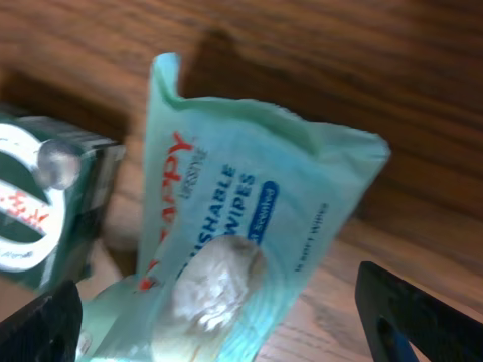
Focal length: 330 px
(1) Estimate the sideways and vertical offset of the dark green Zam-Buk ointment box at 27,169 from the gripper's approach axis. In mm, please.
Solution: 63 left, 27 up
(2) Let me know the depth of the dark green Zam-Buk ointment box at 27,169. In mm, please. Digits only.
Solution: 115
